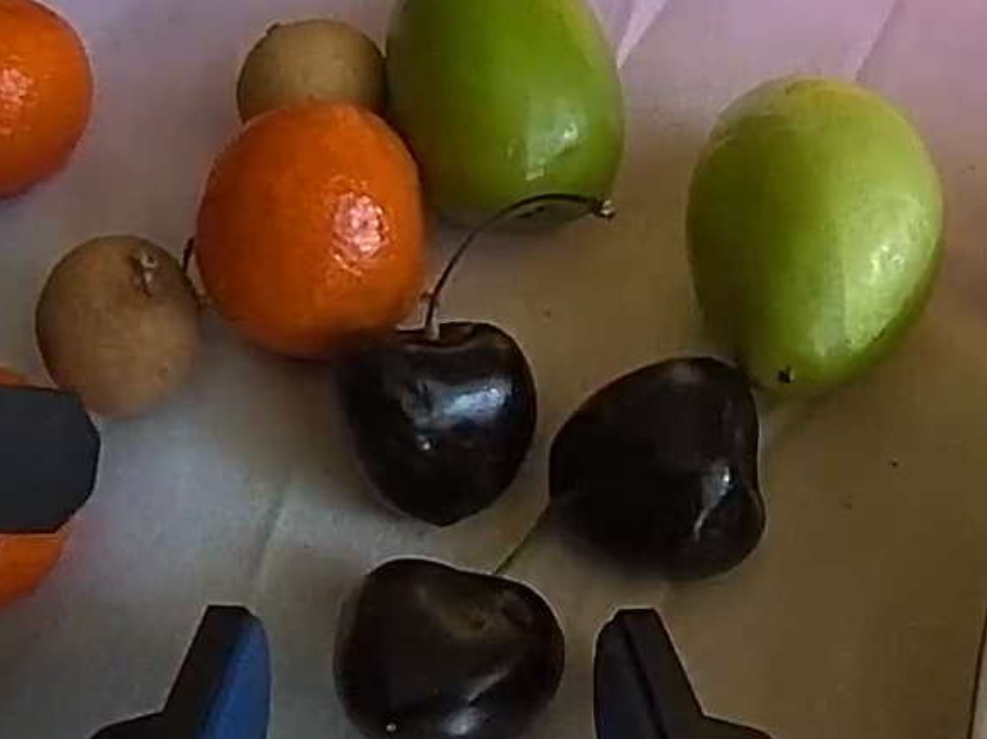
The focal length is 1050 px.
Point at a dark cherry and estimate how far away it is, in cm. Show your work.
Location: (443, 661)
Edge pixels: (337, 640), (557, 689)
Span in pixels = sqrt((557 - 337)^2 + (689 - 640)^2) = 225 px
Actual span ≈ 2.7 cm
Depth = focal length * actual span / span in pixels = 1050 * 2.7 / 225 = 12.6 cm
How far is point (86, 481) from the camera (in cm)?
13.2
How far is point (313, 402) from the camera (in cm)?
15.4
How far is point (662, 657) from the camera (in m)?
0.104
